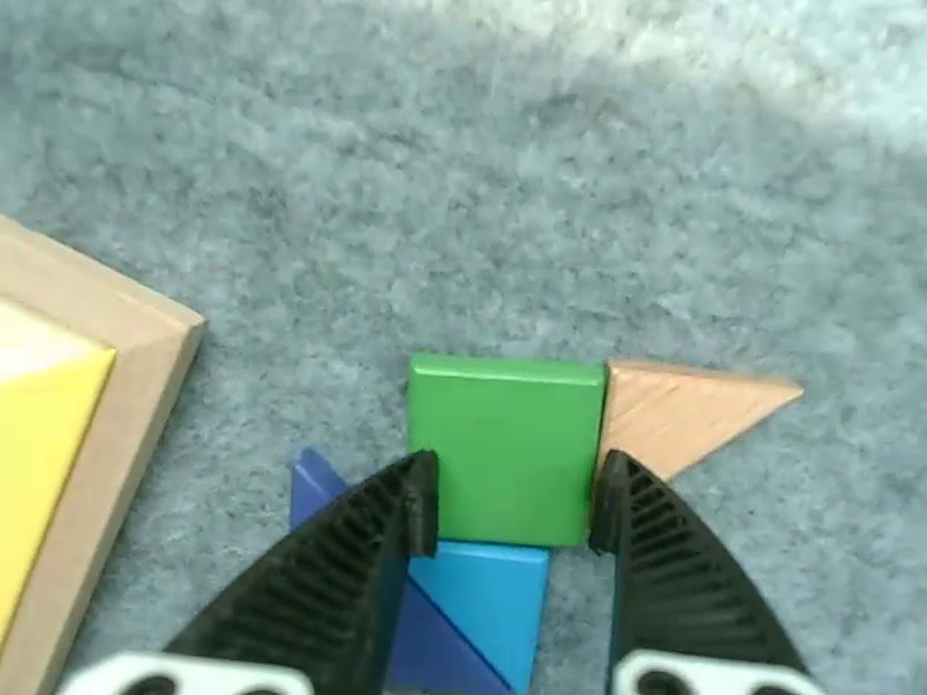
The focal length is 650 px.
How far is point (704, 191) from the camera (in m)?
0.116
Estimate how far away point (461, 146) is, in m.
0.115
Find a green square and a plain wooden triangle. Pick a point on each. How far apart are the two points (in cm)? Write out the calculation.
Green square: pixel (510, 426), depth ≈ 11.9 cm
Plain wooden triangle: pixel (671, 413), depth ≈ 12.0 cm
Offset across the image ≈ 3.0 cm
Depth offset = 12.0 − 11.9 = 0.1 cm
Distance = √(offset across the image² + depth offset²) = √(3.0² + 0.1²) = 3.0 cm
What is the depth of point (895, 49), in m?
0.110
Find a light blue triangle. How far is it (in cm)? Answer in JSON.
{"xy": [487, 587], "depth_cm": 12.8}
